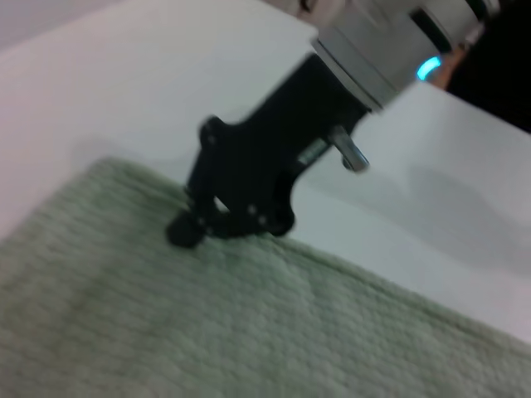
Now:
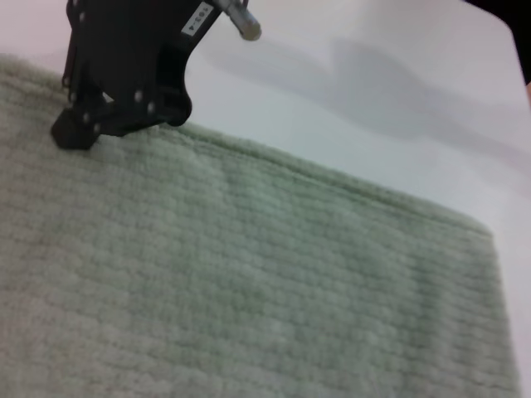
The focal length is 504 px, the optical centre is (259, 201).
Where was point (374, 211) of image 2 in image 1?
[453, 338]
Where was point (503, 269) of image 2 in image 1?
out of view
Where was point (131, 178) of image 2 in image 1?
[230, 281]
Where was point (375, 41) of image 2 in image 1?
[451, 169]
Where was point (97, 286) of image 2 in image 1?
[196, 382]
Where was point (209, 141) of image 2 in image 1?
[299, 252]
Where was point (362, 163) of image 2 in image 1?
[440, 287]
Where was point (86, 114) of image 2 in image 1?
[202, 218]
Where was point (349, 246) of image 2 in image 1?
[428, 372]
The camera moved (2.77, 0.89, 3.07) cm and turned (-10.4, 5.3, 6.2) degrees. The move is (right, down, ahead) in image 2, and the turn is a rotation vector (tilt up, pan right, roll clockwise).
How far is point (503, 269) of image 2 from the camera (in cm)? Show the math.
In image 1: out of view, so can't triangulate
Depth ≈ 35.5 cm
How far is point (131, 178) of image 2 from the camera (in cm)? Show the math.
In image 1: (230, 281)
Lens distortion: small
With the camera's turn undone = (230, 281) rotated by (10.4, -5.3, -6.2) degrees = (187, 194)
Disparity in x = 187 - 131 = 56 px
Pixels from centre = 187 - 259 = -72 px
Depth = (focal length × move right - pixels from centre × move ahead) / disparity = (504 × 2.77 - (-72) × 3.07) / 56 = (1396.08 - (-221.04)) / 56 = 1617.12 / 56 = 28.9 cm
